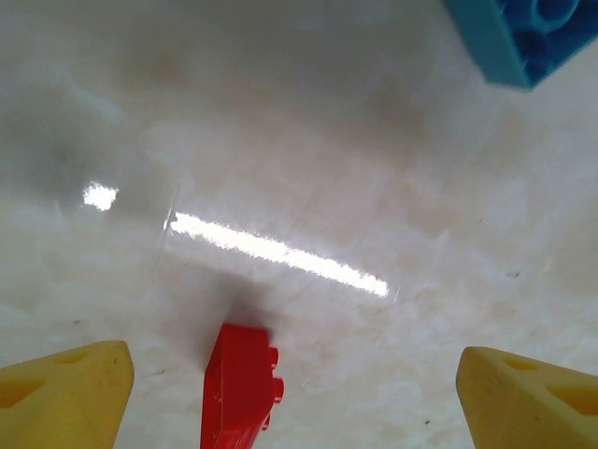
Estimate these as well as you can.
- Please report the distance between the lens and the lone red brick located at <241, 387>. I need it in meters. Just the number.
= 0.125
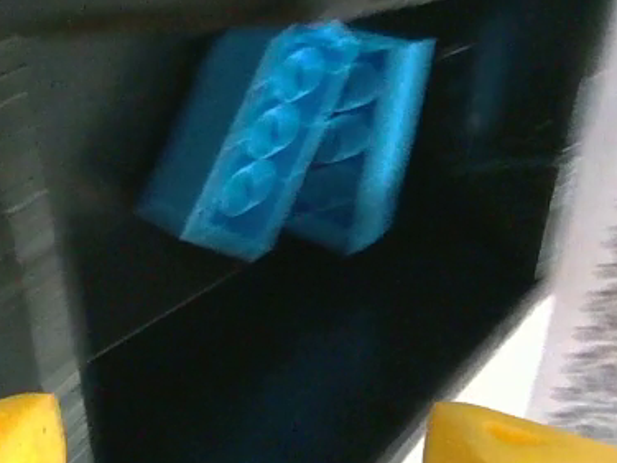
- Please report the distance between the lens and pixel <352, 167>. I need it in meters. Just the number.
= 0.189
